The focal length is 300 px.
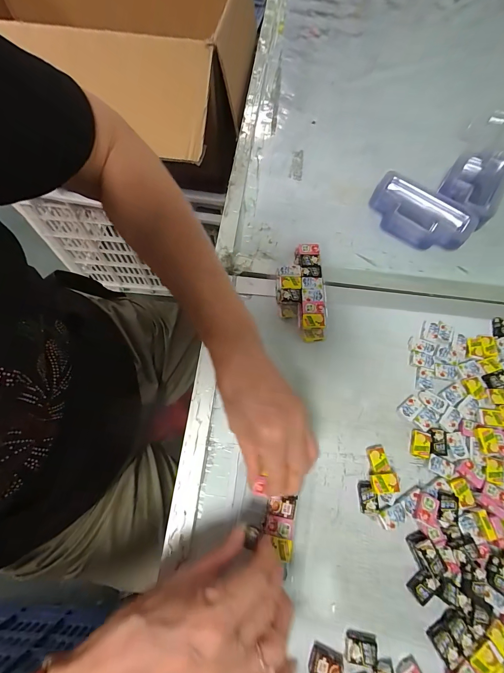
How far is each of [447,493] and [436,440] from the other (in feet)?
0.16

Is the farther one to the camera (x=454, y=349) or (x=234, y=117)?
(x=234, y=117)

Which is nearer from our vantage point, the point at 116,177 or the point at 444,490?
the point at 116,177

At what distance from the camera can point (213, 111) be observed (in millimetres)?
501

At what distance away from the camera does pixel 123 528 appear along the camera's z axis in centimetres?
37.8

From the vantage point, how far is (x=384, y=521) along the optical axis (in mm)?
283

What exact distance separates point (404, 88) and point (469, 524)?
73.2cm

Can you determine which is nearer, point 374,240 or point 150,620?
point 150,620

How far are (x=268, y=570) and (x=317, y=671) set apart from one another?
111 mm

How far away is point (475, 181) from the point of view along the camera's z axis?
0.44 m

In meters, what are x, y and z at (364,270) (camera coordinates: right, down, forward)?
(0.153, -0.090, 0.404)

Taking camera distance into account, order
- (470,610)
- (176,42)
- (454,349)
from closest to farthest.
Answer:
(470,610), (454,349), (176,42)

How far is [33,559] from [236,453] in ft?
0.86

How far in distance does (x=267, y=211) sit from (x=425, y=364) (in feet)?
0.97

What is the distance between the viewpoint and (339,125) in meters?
0.53

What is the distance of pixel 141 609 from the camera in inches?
7.45

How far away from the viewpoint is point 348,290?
38.9 cm

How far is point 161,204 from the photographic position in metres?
0.24

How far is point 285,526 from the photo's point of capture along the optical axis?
0.909ft

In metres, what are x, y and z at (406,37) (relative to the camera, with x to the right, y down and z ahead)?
(0.339, -0.656, 0.649)

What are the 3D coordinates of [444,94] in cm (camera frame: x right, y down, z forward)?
(39.1, -49.0, 60.0)

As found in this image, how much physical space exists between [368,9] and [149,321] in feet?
2.99

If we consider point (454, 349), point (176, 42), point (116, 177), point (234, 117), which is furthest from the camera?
point (234, 117)
